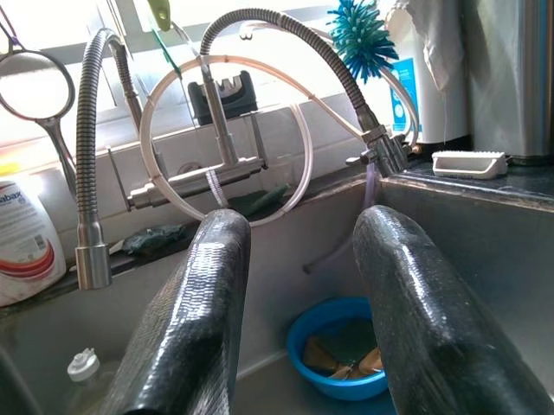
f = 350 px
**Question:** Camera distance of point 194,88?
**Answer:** I'd say 45.8 cm.

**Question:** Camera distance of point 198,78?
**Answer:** I'd say 43.9 cm.

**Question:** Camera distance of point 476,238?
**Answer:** I'd say 38.5 cm.

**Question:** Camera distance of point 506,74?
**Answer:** I'd say 39.0 cm.

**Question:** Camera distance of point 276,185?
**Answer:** I'd say 49.9 cm.

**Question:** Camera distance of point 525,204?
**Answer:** I'd say 32.6 cm.

